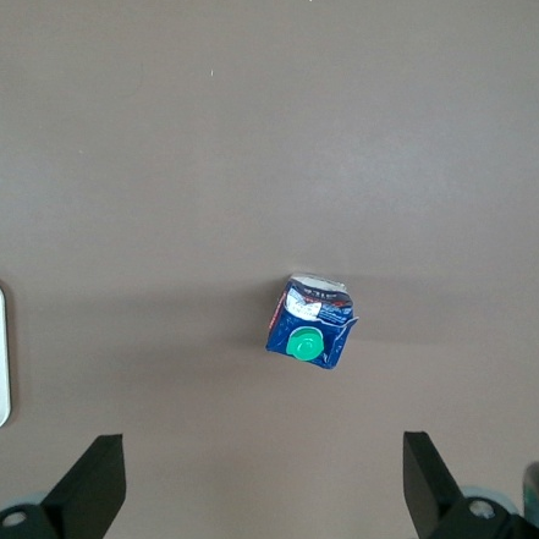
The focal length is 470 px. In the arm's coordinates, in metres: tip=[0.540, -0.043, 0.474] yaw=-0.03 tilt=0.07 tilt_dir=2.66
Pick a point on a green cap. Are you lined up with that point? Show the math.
Green cap: pixel (307, 345)
Spot straight below the gripper: (298, 306)
Error right in the picture ≈ 0.007 m
Error up in the picture ≈ -0.037 m
Picture right, in the arm's axes = (cos(yaw), sin(yaw)) = (cos(-0.03), sin(-0.03)) = (1.000, -0.030)
Picture up, in the arm's axes = (-sin(yaw), cos(yaw)) = (0.030, 1.000)
Move = error right × picture right + error up × picture up = 0.007 × (1.000, -0.030) + (-0.037) × (0.030, 1.000) = (0.006, -0.037) m
New position = tip + move = (0.540, -0.043) + (0.006, -0.037) = (0.546, -0.080) m
Distance to move = √(0.006² + (-0.037)²) = 0.037 m
Lined up (within 0.02 m)? 0.037 ≥ 0.02, so no
